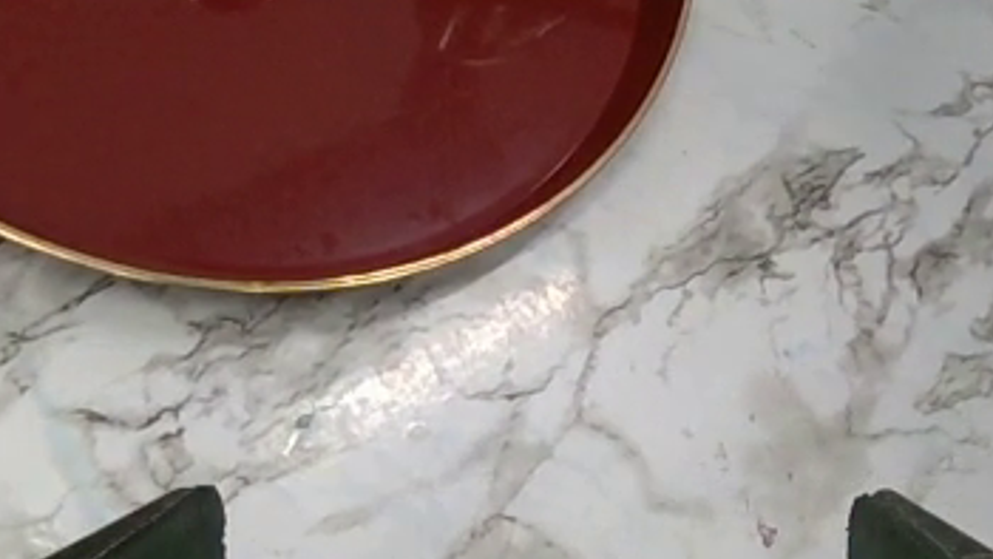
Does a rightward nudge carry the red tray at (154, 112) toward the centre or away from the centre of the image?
Toward the centre
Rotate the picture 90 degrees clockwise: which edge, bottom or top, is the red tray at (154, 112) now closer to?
Top
